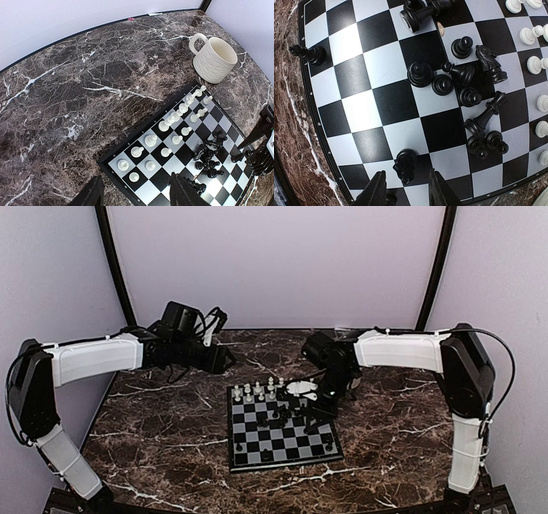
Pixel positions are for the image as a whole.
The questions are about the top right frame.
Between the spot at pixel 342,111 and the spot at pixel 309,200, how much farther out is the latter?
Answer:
Relative to the spot at pixel 342,111, the spot at pixel 309,200 is further back by 2.0in.
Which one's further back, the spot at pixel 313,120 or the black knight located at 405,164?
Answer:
Between the spot at pixel 313,120 and the black knight located at 405,164, the object deeper in the scene is the spot at pixel 313,120.
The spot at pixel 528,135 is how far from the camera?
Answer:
From where the picture was taken, the spot at pixel 528,135 is about 4.0in away.
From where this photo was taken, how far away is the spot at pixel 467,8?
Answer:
The distance between the lens and the spot at pixel 467,8 is 3.9in.
